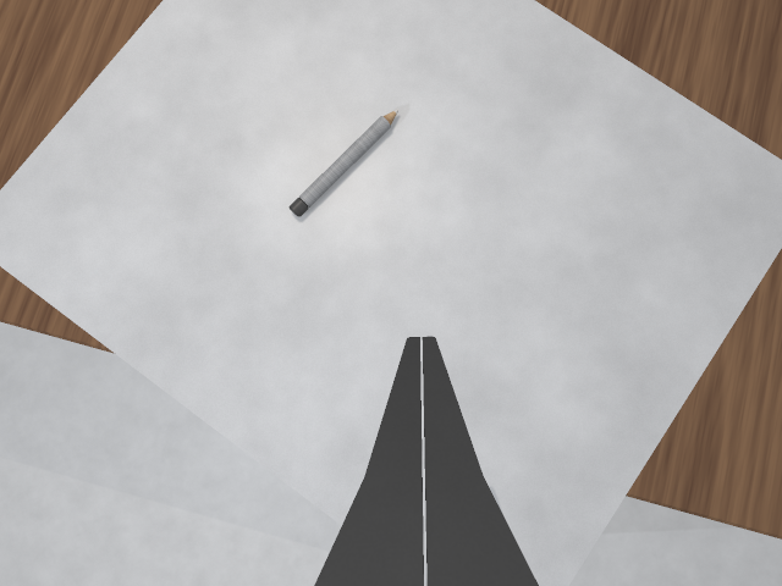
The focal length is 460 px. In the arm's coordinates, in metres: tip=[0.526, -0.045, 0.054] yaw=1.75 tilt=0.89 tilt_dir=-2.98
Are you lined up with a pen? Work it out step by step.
Pen: at (342, 164)
Going straight down, the gripper lands at: (418, 344)
Error right in the image ≈ -0.043 m
Error up in the image ≈ 0.109 m
Image right, in the arm's axes = (cos(yaw), sin(yaw)) = (cos(1.75), sin(1.75)) = (-0.178, 0.984)
Image up, in the arm's axes = (-sin(yaw), cos(yaw)) = (-0.984, -0.178)
Move = error right × image right + error up × image up = -0.043 × (-0.178, 0.984) + 0.109 × (-0.984, -0.178) = (-0.100, -0.062) m
Goal = tip + move = (0.526, -0.045) + (-0.100, -0.062) = (0.426, -0.107) m
Distance to move = √((-0.100)² + (-0.062)²) = 0.118 m
Lined up (within 0.02 m)? 0.118 ≥ 0.02, so no
